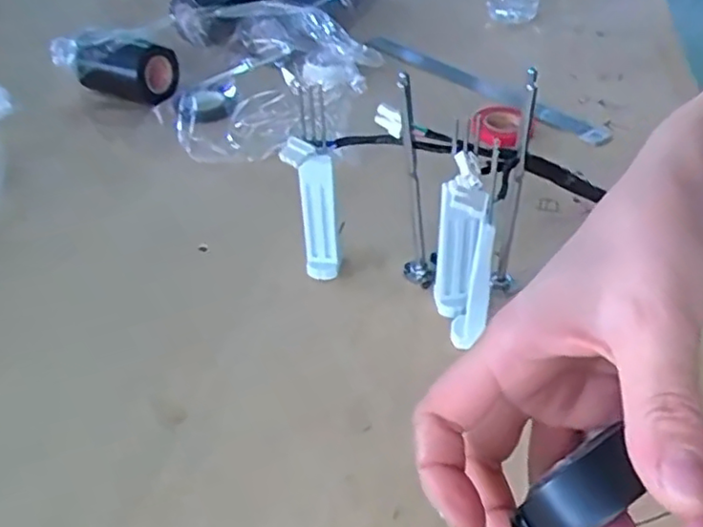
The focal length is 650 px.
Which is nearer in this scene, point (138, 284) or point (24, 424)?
point (24, 424)

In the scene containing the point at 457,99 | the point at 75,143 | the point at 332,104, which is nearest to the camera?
the point at 332,104

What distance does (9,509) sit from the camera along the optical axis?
1.188 ft

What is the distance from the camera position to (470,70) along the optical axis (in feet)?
2.489

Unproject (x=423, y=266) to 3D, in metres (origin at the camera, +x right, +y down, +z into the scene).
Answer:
(0.051, 0.002, 0.461)

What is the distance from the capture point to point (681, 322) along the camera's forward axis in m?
0.191

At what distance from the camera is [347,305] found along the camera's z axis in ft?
1.473

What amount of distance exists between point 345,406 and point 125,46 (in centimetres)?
45.0

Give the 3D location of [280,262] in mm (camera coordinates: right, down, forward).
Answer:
(-53, -1, 489)

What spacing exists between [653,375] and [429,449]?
7.8cm

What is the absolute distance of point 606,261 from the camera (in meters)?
0.208

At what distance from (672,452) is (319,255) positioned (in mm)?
314

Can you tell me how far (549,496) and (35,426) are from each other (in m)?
0.336

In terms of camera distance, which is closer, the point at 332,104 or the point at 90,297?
the point at 90,297

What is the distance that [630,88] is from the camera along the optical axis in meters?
0.669

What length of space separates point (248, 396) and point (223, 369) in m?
0.031

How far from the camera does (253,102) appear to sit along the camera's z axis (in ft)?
1.966

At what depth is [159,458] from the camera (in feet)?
1.183

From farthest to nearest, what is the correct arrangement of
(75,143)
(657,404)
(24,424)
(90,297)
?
(75,143) > (90,297) > (24,424) > (657,404)

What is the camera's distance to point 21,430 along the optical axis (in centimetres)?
40.9

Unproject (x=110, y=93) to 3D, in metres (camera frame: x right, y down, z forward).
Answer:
(-0.254, -0.180, 0.694)

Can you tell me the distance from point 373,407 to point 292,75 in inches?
14.05

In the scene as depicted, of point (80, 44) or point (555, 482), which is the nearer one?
point (555, 482)
